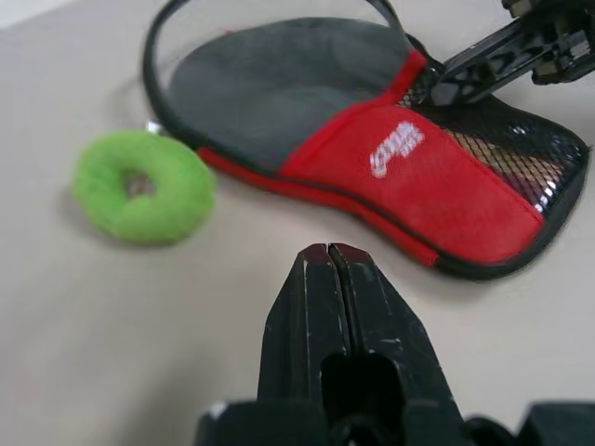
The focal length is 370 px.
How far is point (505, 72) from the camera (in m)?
0.203
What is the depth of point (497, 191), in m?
0.183
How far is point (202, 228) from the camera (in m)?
0.205
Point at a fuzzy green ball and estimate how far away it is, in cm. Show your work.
Location: (141, 186)
Opposite edges: (76, 170), (213, 206)
Size in pixels = sqrt((213 - 76)**2 + (206 - 170)**2) = 142 px
True size ~ 7.2 cm
Distance = focal length * true size / size in pixels = 370 * 7.2 / 142 = 18.8 cm
